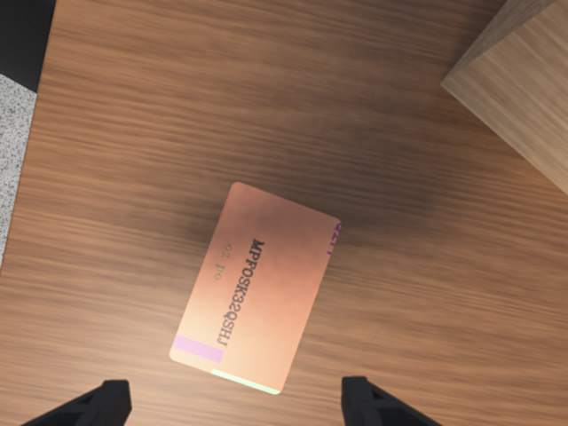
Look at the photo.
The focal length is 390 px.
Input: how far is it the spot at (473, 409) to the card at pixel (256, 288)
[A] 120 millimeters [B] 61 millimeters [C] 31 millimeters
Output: A
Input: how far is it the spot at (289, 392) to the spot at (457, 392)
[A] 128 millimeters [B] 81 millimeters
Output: B
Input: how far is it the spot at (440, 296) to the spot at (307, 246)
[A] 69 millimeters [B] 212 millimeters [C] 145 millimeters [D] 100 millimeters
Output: A
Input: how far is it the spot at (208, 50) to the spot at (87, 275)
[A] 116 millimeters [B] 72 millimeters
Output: A
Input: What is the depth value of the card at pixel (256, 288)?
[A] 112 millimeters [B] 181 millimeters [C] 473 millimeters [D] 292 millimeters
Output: B
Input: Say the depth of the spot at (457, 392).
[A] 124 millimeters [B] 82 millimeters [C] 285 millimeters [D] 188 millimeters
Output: D
